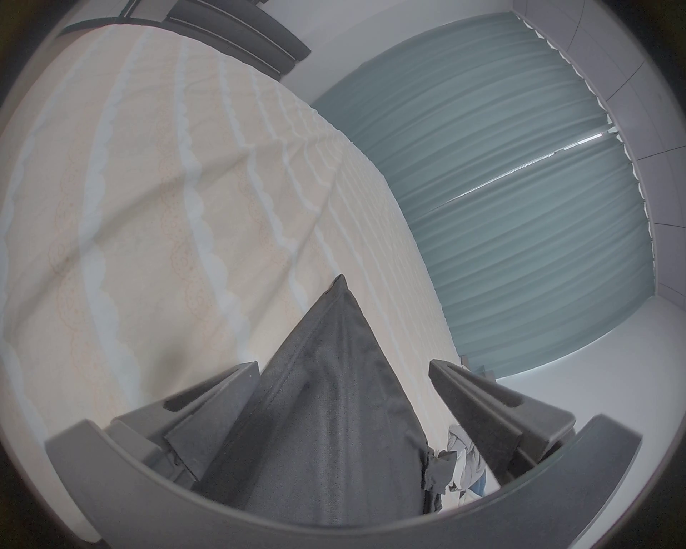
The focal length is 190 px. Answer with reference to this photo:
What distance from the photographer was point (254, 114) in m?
0.210

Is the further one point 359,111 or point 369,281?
point 359,111

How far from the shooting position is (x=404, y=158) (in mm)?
1306

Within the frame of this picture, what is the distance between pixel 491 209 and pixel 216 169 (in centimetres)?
162.7

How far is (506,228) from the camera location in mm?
1093

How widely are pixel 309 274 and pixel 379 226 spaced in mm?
365

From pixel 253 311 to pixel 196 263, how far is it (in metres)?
0.053

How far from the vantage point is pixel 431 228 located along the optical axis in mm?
1343

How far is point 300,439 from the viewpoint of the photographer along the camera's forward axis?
0.105m

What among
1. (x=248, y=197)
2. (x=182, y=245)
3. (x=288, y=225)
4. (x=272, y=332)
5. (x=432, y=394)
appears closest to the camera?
(x=182, y=245)

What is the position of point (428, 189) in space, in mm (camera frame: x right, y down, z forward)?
(669, -663, 1285)

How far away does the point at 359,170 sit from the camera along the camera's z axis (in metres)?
0.603

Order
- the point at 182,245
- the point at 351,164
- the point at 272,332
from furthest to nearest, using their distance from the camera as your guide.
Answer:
the point at 351,164, the point at 272,332, the point at 182,245

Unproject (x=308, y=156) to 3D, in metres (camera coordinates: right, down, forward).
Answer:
(-0.061, -0.217, 0.304)

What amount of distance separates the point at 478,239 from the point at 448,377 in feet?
5.065

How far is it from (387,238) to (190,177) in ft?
1.603

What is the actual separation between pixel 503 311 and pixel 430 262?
783mm

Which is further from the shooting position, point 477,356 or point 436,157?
point 477,356

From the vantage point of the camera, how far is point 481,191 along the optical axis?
111.8cm

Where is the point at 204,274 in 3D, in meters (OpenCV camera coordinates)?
(-0.093, 0.000, 0.109)

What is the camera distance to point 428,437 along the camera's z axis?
1.000 feet

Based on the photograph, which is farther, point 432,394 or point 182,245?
point 432,394

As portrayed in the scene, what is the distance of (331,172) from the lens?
1.191 ft
